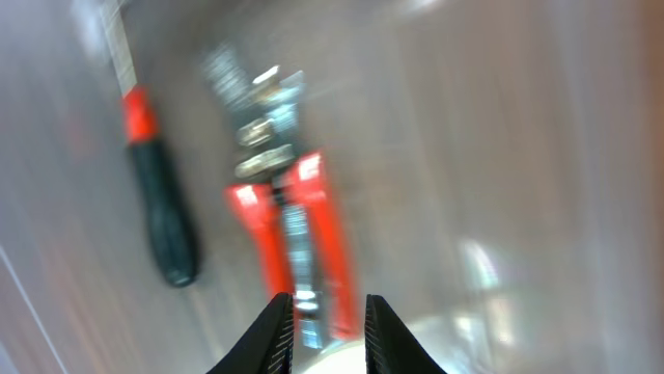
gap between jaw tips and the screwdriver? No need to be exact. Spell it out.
Eleven centimetres
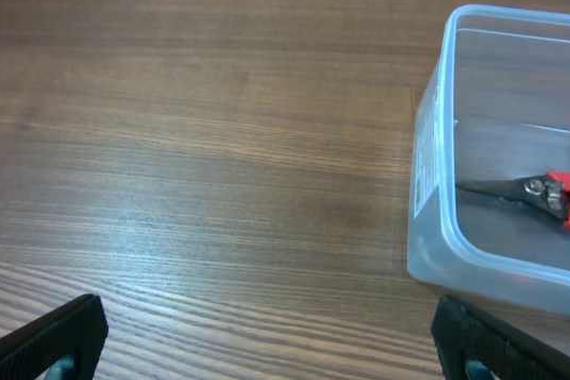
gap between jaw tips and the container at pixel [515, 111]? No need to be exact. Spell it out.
Thirty-two centimetres
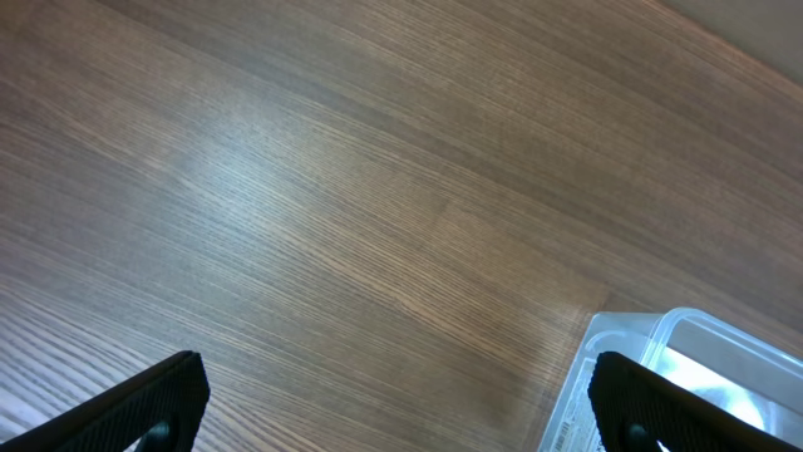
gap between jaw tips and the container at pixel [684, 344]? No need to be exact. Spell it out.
Thirty-seven centimetres
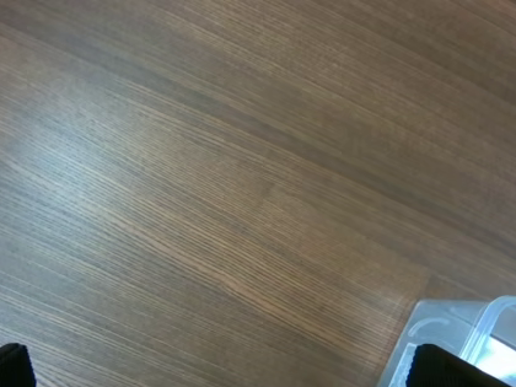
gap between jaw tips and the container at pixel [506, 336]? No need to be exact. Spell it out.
Thirty-seven centimetres
